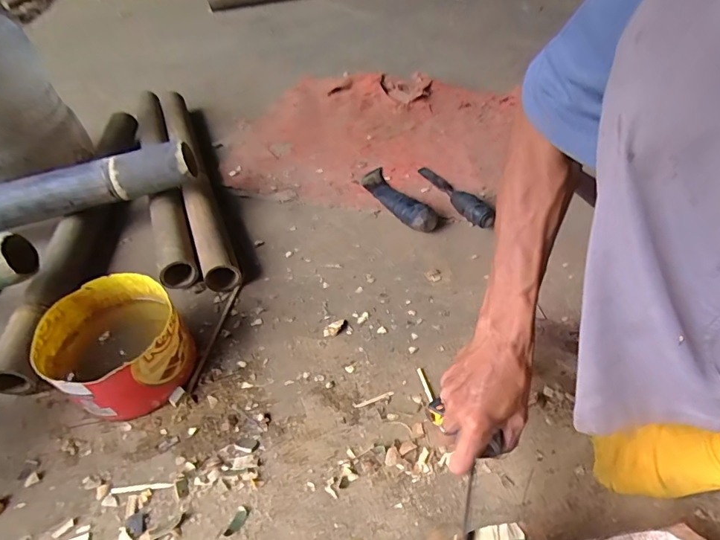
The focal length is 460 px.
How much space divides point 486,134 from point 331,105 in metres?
0.350

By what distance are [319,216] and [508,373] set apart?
1.582 ft

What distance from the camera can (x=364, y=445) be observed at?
51.0 cm

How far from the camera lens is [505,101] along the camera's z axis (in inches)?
36.71

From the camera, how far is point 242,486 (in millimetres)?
494

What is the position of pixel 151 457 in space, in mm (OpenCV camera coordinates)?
(-233, 211, 531)

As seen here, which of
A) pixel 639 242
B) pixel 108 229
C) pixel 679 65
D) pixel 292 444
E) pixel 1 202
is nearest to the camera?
pixel 679 65

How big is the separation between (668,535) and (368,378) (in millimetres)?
331

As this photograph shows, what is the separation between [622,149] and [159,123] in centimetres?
111.3

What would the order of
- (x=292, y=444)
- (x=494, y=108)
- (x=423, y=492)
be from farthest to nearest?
(x=494, y=108) > (x=292, y=444) > (x=423, y=492)

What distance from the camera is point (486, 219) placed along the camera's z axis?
26.94 inches

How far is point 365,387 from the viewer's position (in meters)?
0.559

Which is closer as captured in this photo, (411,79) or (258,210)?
(258,210)

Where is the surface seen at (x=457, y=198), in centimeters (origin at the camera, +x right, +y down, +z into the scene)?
(15.9, -11.6, 72.6)

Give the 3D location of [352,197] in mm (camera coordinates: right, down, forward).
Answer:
(-12, -126, 794)

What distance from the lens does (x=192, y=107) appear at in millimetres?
1130

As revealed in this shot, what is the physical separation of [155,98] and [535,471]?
1.090m

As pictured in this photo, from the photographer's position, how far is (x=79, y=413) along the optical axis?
1.896 feet

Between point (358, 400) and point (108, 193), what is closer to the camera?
point (358, 400)

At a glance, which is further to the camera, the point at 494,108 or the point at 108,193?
the point at 494,108

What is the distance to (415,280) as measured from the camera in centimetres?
66.2

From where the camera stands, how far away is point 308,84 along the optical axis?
1.070m

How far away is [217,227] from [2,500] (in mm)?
418
